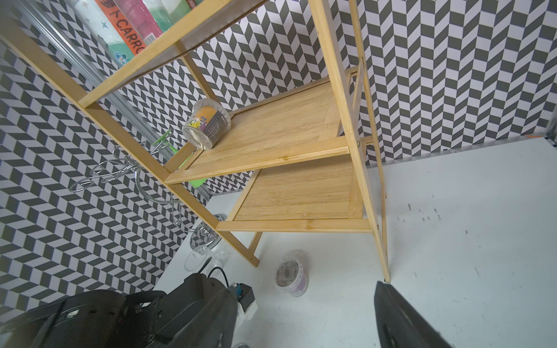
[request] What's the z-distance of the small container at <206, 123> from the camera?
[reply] approximately 35.3 cm
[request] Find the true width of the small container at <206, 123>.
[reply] approximately 8.9 cm
